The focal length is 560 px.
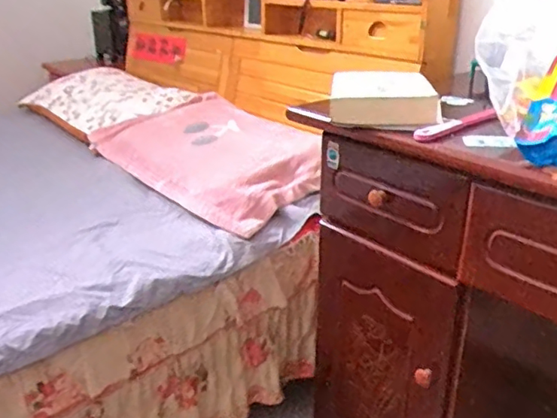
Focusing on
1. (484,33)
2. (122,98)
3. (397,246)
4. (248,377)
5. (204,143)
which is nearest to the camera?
(484,33)

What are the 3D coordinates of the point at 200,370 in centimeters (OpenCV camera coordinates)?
(-15.6, 32.3, 112.2)

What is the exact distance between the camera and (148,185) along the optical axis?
139.4 centimetres

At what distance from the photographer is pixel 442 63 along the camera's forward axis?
1341 mm

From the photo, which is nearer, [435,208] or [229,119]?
[435,208]

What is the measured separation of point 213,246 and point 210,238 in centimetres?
3.2

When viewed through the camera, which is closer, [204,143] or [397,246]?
[397,246]

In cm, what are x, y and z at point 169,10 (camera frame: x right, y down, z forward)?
(-44.3, -80.8, 228.7)

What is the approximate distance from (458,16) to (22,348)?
116.2 centimetres

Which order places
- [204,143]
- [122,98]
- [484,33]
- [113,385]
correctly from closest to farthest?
[484,33] → [113,385] → [204,143] → [122,98]

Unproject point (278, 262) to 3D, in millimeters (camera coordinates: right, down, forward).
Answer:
(1, 110, 1162)

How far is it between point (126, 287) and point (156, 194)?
0.397 metres

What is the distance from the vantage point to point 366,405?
1.048 metres

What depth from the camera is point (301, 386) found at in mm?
1293

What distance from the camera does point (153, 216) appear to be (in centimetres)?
127.8

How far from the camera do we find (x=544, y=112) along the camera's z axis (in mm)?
689

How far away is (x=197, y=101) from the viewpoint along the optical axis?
1.887 meters

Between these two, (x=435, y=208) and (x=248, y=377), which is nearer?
(x=435, y=208)

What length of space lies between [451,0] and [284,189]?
1.925 ft

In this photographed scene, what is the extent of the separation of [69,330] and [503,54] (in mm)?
789

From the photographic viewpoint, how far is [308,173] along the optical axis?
130.0 centimetres

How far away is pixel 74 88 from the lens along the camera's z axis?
2251mm

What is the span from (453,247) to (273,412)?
676 mm
